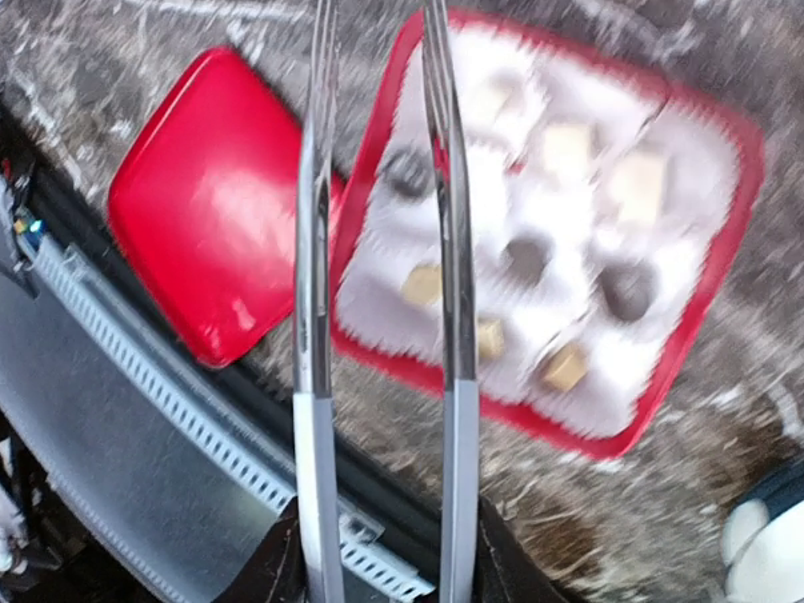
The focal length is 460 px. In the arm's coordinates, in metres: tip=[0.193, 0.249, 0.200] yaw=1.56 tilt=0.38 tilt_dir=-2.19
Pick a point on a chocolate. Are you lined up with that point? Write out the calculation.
Chocolate: pixel (627, 283)
Where the gripper would land: (484, 311)
Gap right in the picture ≈ 0.078 m
Gap up in the picture ≈ 0.021 m
Picture right, in the arm's axes = (cos(yaw), sin(yaw)) = (cos(1.56), sin(1.56)) = (0.011, 1.000)
Picture up, in the arm's axes = (-sin(yaw), cos(yaw)) = (-1.000, 0.011)
Move = gap right × picture right + gap up × picture up = 0.078 × (0.011, 1.000) + 0.021 × (-1.000, 0.011) = (-0.020, 0.078) m
Goal = tip + move = (0.193, 0.249) + (-0.020, 0.078) = (0.173, 0.327) m
Length of the move = √((-0.020)² + 0.078²) = 0.081 m
Lined up (within 0.02 m)? 0.081 ≥ 0.02, so no
